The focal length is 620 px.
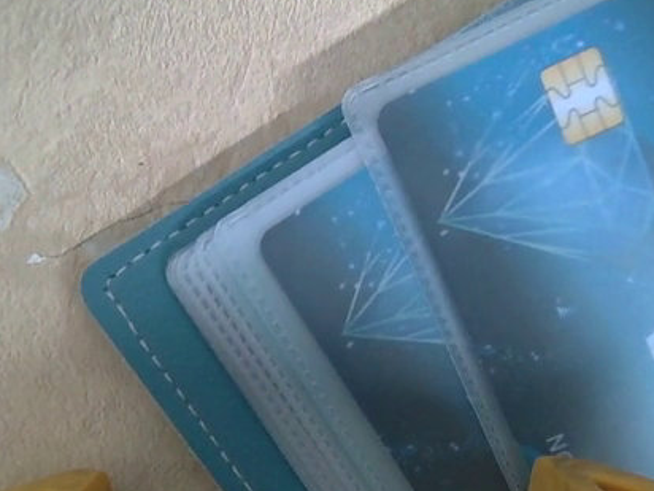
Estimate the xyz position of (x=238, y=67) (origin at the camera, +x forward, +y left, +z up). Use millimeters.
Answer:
(95, 14, 27)

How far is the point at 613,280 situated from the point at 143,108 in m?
0.075

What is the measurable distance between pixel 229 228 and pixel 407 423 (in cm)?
3.9

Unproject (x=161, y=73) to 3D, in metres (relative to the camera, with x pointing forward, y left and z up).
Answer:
(0.093, 0.025, 0.026)

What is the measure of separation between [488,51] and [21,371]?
0.269 ft

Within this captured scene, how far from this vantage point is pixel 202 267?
0.281ft

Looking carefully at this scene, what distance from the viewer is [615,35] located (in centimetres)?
8.8

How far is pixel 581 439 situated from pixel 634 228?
0.033m

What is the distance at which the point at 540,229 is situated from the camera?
0.091 meters

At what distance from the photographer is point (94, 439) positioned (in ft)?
0.304

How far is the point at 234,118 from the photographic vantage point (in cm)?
9.5

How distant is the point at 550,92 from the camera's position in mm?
88

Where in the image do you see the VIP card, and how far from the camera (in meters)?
(634,237), 0.092 meters

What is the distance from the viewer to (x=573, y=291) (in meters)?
0.092

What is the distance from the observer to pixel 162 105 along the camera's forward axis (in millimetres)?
93
